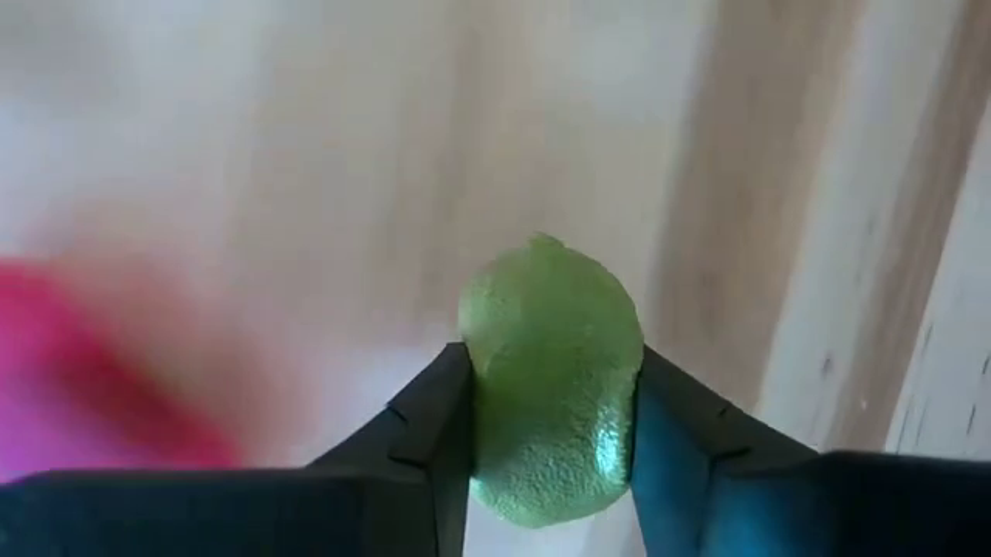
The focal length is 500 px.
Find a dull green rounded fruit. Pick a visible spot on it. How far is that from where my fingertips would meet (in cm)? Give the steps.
Where the fingertips would meet: pixel (545, 370), depth ≈ 11.0 cm
Dull green rounded fruit: pixel (550, 387), depth ≈ 9.0 cm
Forward = object depth - fingertip depth = 9.0 - 11.0 = -2.0 cm
Right of the fingertips ≈ -0.1 cm
Down from the fingertips ≈ 0.0 cm
Straight-line distance = √(forward² + right² + down²) = √((-2.0)² + (-0.1)² + 0.0²) = 2.0 cm
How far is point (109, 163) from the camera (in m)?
0.160
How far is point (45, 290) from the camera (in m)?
0.165
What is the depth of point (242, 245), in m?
0.162
